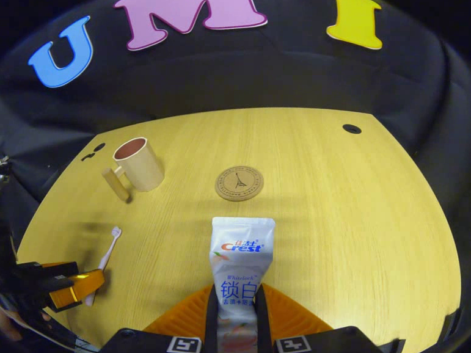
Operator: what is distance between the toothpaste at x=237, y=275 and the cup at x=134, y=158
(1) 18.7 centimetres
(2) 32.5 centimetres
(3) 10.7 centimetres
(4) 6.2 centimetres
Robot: (2) 32.5 centimetres
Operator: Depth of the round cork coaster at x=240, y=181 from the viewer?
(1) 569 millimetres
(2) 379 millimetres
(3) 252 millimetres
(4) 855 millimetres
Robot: (2) 379 millimetres
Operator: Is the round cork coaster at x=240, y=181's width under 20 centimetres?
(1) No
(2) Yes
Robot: (2) Yes
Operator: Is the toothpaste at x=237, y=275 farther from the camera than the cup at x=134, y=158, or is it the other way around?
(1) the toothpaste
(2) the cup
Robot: (2) the cup
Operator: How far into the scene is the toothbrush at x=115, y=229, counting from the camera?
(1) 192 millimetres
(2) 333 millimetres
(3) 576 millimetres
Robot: (2) 333 millimetres
